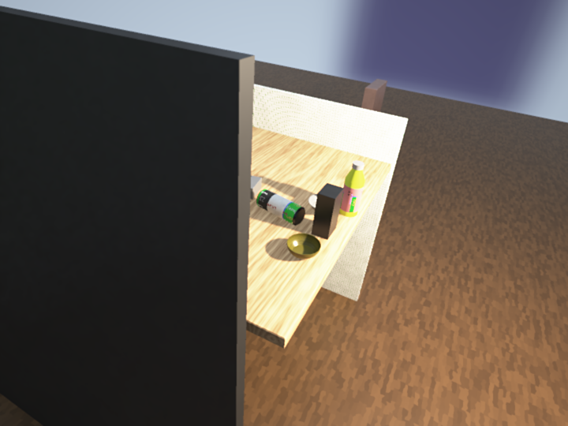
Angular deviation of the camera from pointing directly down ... 56 deg
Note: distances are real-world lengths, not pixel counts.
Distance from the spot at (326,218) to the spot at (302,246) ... 8.9 cm
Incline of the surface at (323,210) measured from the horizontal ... 90 deg
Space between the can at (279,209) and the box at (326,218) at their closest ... 3.8 cm
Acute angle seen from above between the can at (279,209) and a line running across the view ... 39 deg
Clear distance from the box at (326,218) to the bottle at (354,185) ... 6.6 cm
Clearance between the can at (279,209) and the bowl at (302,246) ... 5.8 cm
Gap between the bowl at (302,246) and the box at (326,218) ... 4.1 cm
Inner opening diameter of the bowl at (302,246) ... 7.8 cm
